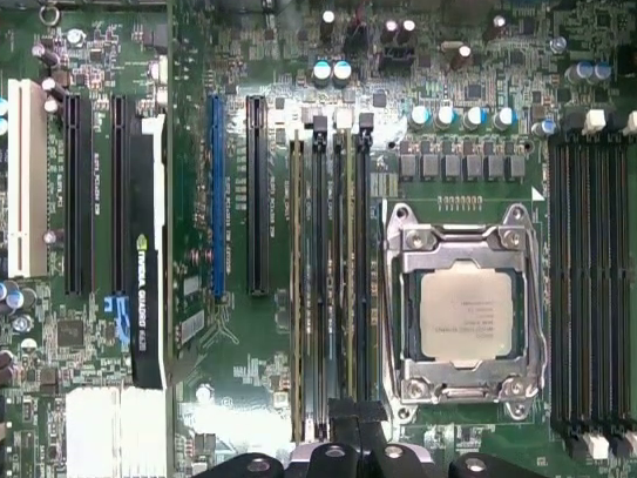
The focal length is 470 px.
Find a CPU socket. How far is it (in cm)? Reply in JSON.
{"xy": [461, 327], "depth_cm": 21.5}
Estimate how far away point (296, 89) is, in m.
0.220
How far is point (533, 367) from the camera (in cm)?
22.0
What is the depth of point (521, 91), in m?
0.225
